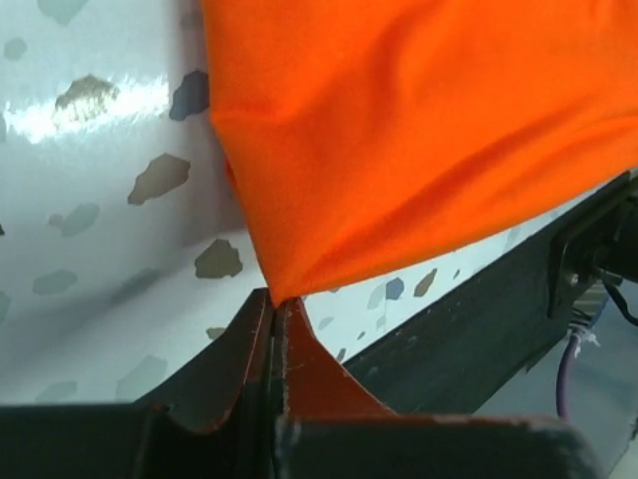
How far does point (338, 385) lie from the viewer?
3.24 inches

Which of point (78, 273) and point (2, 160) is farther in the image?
point (78, 273)

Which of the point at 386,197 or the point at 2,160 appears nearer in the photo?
the point at 2,160

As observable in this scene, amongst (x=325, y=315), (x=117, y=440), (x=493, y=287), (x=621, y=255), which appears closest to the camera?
(x=117, y=440)

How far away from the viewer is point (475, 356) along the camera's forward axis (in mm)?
340

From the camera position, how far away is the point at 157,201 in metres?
0.153

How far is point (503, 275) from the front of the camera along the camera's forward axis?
33.2 centimetres

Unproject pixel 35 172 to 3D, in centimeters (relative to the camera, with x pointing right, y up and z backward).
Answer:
(-7.1, 1.7, -12.7)

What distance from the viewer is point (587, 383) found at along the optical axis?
55.4 cm

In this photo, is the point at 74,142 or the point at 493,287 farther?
the point at 493,287

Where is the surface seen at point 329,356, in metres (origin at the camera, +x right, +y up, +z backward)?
(0.002, -0.021, -0.097)

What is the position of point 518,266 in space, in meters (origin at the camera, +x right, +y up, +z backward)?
(0.129, -0.017, -0.343)

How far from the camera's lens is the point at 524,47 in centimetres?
20.7

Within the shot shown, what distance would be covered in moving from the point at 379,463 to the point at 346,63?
147 mm

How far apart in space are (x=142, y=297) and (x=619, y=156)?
21.2 centimetres

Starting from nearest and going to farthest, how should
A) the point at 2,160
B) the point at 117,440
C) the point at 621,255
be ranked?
the point at 117,440 → the point at 2,160 → the point at 621,255

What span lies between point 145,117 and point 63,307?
0.058 metres

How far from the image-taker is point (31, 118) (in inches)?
4.80

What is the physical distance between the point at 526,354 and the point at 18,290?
35.9cm

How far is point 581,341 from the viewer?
18.84 inches

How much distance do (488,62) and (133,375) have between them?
6.60 inches

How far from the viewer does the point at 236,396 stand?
78 mm
